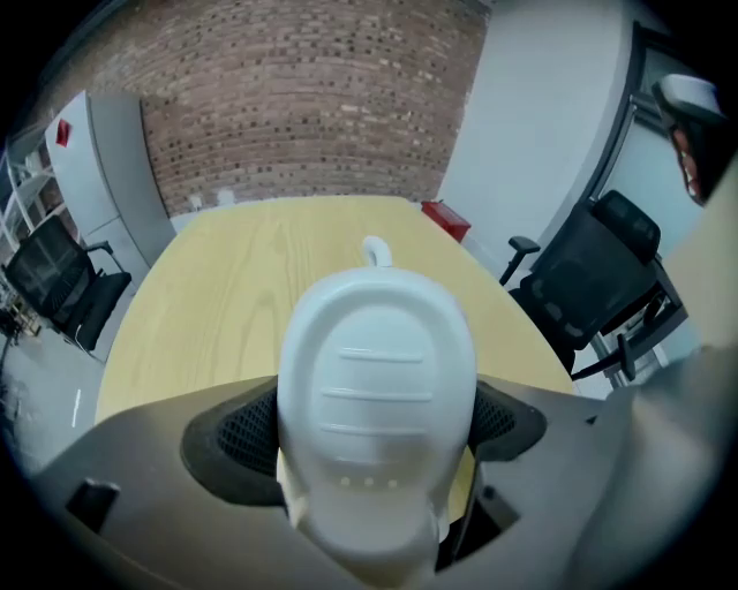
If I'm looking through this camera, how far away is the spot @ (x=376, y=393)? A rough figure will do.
I'd estimate 6cm.
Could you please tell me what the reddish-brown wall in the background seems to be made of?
Bricks and mortar
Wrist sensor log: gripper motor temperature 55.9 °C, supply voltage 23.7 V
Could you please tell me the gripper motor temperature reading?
The gripper motor temperature is 55.9 °C.
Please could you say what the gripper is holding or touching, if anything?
The gripper is holding a white, rounded object with raised horizontal ridges.
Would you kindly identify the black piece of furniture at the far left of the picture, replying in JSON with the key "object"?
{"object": "chair"}
